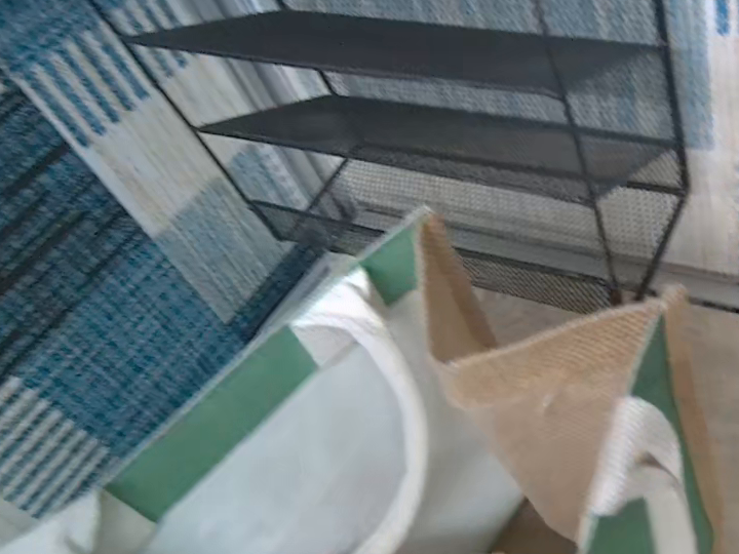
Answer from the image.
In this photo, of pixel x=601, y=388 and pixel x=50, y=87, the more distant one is pixel x=50, y=87.
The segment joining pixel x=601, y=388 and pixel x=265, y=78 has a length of 51.7 cm.
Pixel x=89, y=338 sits 66.7 cm from the camera.
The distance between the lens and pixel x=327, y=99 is 63.1 cm.
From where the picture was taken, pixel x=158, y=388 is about 72.0 cm away.
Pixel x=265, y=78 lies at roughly 70.1 cm from the camera.
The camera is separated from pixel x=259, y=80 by 70.4 cm.
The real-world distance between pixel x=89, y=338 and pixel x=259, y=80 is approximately 25.3 cm.
